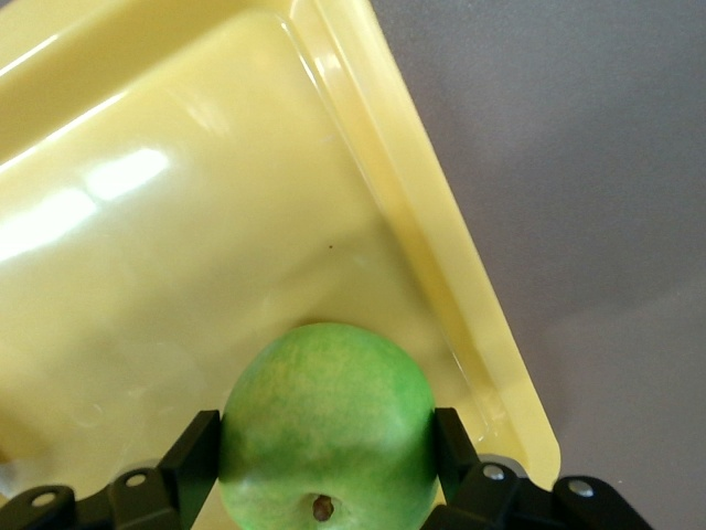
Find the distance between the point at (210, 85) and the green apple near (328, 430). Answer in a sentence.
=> The distance separating the point at (210, 85) and the green apple near (328, 430) is roughly 12.1 centimeters.
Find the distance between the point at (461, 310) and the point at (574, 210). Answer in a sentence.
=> The actual distance between the point at (461, 310) and the point at (574, 210) is close to 6.6 centimeters.
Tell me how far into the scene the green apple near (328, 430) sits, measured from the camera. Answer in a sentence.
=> The camera is separated from the green apple near (328, 430) by 13.1 centimeters.
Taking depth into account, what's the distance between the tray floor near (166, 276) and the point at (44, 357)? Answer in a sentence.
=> The tray floor near (166, 276) and the point at (44, 357) sit about 7.2 centimeters from each other.
